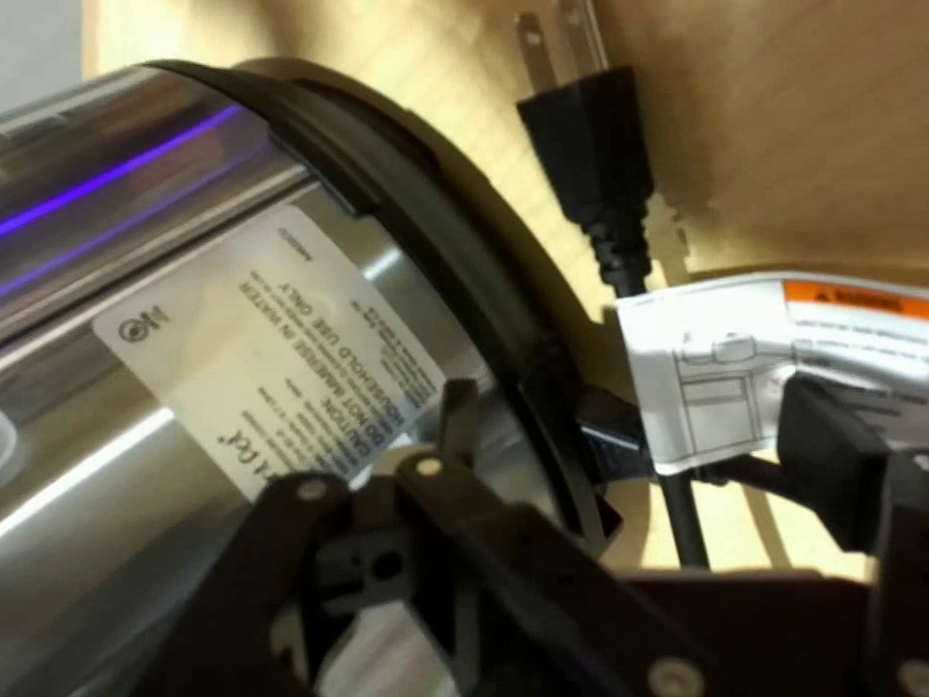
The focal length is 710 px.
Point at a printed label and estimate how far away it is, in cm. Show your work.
Position in the image: (278, 340)
Opposite edges: (190, 261), (370, 458)
Size in pixels = sqrt((370 - 190)^2 + (458 - 261)^2) = 267 px
Real size: about 6.0 cm
Depth = focal length * real size / size in pixels = 710 * 6.0 / 267 = 16.0 cm
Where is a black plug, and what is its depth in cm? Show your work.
Position in the image: (593, 140)
Opposite edges: (539, 159), (642, 139)
Size in pixels = sqrt((642 - 539)^2 + (159 - 139)^2) = 105 px
Real size: about 2.5 cm
Depth = focal length * real size / size in pixels = 710 * 2.5 / 105 = 16.9 cm
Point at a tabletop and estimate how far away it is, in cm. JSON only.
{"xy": [899, 145], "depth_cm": 13.7}
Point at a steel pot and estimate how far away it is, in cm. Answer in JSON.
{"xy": [113, 427], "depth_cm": 13.9}
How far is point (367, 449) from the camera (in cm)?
16.3
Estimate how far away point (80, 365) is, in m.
0.141
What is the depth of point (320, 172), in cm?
18.1
